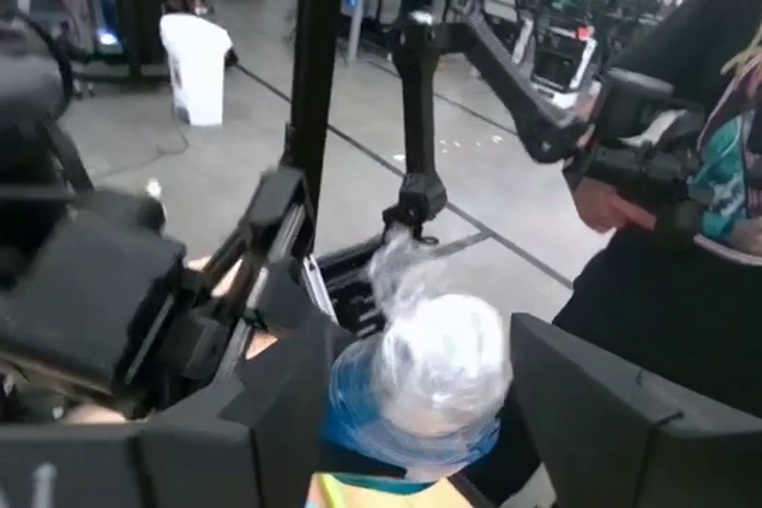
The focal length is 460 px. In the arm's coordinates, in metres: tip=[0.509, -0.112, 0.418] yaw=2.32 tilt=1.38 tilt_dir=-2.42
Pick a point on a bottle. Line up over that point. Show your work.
Bottle: at (418, 378)
Going straight down, the gripper lands at: (406, 419)
Error right in the image ≈ 0.002 m
Error up in the image ≈ 0.005 m
Image right, in the arm's axes = (cos(yaw), sin(yaw)) = (cos(2.32), sin(2.32)) = (-0.681, 0.732)
Image up, in the arm's axes = (-sin(yaw), cos(yaw)) = (-0.732, -0.681)
Move = error right · image right + error up · image up = 0.002 · (-0.681, 0.732) + 0.005 · (-0.732, -0.681) = (-0.005, -0.002) m
Target = tip + move = (0.509, -0.112) + (-0.005, -0.002) = (0.504, -0.114) m
Distance to move = √((-0.005)² + (-0.002)²) = 0.005 m
Lined up before moving (within 0.02 m)? 0.005 < 0.02, so yes
